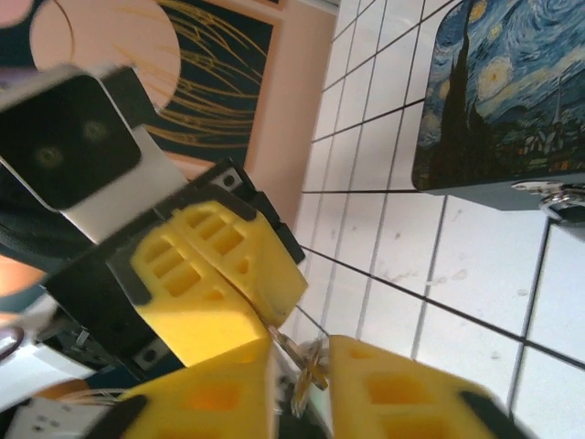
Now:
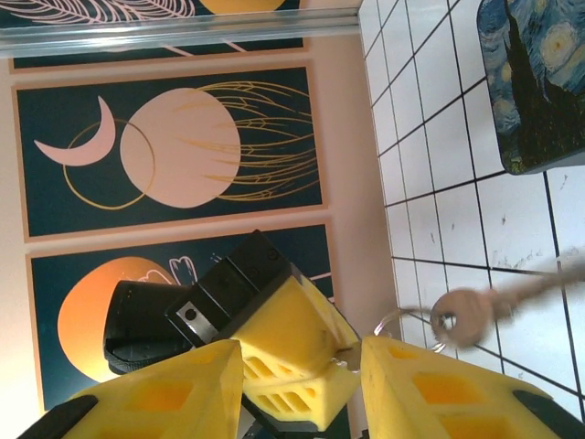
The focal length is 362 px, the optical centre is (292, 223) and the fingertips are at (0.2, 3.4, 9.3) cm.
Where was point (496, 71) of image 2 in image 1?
[437, 86]
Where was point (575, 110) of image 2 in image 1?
[487, 143]
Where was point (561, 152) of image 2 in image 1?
[462, 180]
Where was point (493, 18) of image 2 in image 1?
[451, 33]
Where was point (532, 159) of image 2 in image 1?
[437, 179]
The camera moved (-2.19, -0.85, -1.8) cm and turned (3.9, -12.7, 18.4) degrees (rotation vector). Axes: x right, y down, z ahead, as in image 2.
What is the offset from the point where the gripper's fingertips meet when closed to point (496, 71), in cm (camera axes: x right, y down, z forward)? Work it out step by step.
In image 1: (437, 86)
Lens distortion: small
Corrected for the turn = (437, 86) rotated by (-3.9, 12.7, -18.4) degrees = (480, 46)
Disparity in y = 46 − 71 = -25 px
Pixels from centre = 46 − 223 = -177 px
Depth = (focal length × move down − pixels from centre × move ahead) ÷ disparity = (362 × (-0.85) − (-177) × (-1.8)) ÷ (-25) = (-307.7 − 318.6) ÷ (-25) = -626.3 ÷ (-25) = 25.1 cm
Right of the camera ≈ 14.4 cm
Down from the camera ≈ -10.6 cm
From the fingertips = (right, down, depth) − fingertips = (14.4, -10.6, 25.1) − (0.2, 3.4, 9.3) = (14.2, -14.0, 15.8) cm
If I closed now, would that point be between the fingertips? no
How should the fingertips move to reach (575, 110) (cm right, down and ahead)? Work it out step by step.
In image 1: (487, 143)
Lens distortion: small
Corrected for the turn = (487, 143) rotated by (-3.9, 12.7, -18.4) degrees = (561, 80)
Disparity in y = 80 − 110 = -30 px
Pixels from centre = 80 − 223 = -143 px
Depth = (focal length × move down − pixels from centre × move ahead) ÷ disparity = (362 × (-0.85) − (-143) × (-1.8)) ÷ (-30) = (-307.7 − 257.4) ÷ (-30) = -565.1 ÷ (-30) = 18.8 cm
Right of the camera ≈ 14.9 cm
Down from the camera ≈ -5.9 cm
From the fingertips = (right, down, depth) − fingertips = (14.9, -5.9, 18.8) − (0.2, 3.4, 9.3) = (14.7, -9.3, 9.5) cm
If I closed now, would that point be between the fingertips? no
